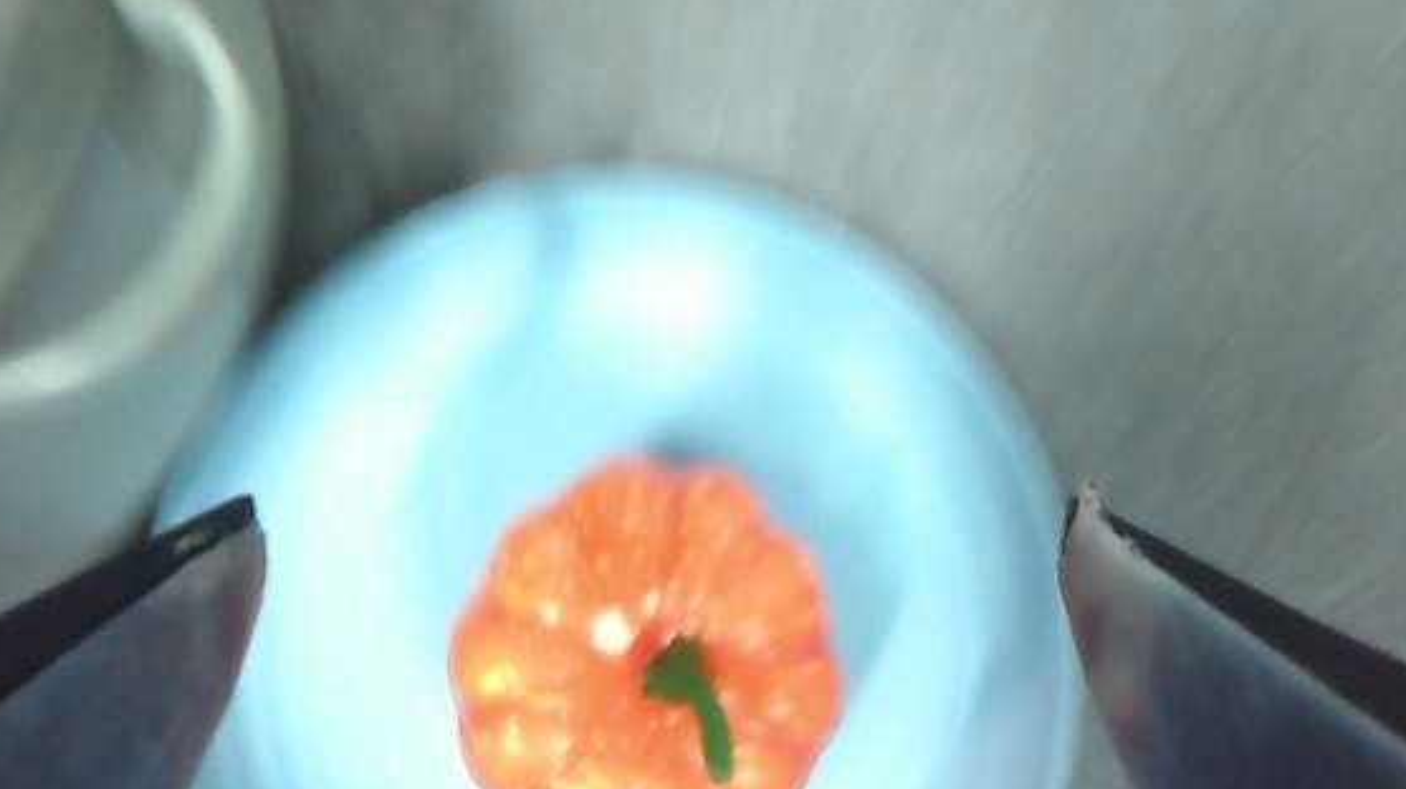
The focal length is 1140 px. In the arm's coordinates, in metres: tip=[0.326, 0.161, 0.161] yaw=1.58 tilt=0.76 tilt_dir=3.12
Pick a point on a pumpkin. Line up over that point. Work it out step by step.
Pumpkin: at (648, 676)
Spot straight below the gripper: (648, 618)
Error right in the image ~ 0.001 m
Error up in the image ~ -0.011 m
Image right, in the arm's axes = (cos(yaw), sin(yaw)) = (cos(1.58), sin(1.58)) = (-0.009, 1.000)
Image up, in the arm's axes = (-sin(yaw), cos(yaw)) = (-1.000, -0.009)
Move = error right * image right + error up * image up = 0.001 * (-0.009, 1.000) + (-0.011) * (-1.000, -0.009) = (0.011, 0.001) m
Goal = tip + move = (0.326, 0.161) + (0.011, 0.001) = (0.337, 0.162) m
Length of the move = sqrt(0.011**2 + 0.001**2) = 0.011 m
Already lined up (within 0.02 m)? 0.011 < 0.02, so yes
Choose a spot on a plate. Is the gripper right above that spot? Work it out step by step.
Plate: at (600, 324)
Spot straight below the gripper: (648, 618)
Error right in the image ~ -0.011 m
Error up in the image ~ 0.077 m
Image right, in the arm's axes = (cos(yaw), sin(yaw)) = (cos(1.58), sin(1.58)) = (-0.009, 1.000)
Image up, in the arm's axes = (-sin(yaw), cos(yaw)) = (-1.000, -0.009)
Move = error right * image right + error up * image up = -0.011 * (-0.009, 1.000) + 0.077 * (-1.000, -0.009) = (-0.077, -0.012) m
Goal = tip + move = (0.326, 0.161) + (-0.077, -0.012) = (0.249, 0.149) m
Length of the move = sqrt((-0.077)**2 + (-0.012)**2) = 0.078 m
Lined up (within 0.02 m)? 0.078 >= 0.02, so no
